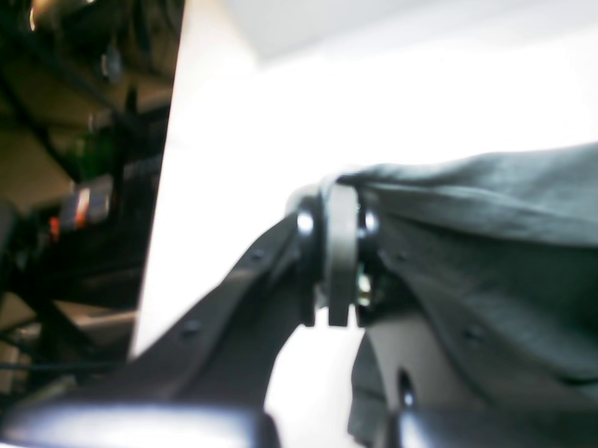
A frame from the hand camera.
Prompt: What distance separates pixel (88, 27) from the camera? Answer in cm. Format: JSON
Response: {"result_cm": 63.0}

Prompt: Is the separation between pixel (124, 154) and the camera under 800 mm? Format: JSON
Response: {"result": false}

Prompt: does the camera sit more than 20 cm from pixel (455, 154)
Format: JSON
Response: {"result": true}

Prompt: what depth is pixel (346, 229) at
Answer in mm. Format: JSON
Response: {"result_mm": 97}

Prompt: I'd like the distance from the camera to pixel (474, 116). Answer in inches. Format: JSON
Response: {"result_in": 14.2}

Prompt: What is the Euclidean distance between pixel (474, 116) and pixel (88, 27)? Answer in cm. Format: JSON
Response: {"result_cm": 66.4}

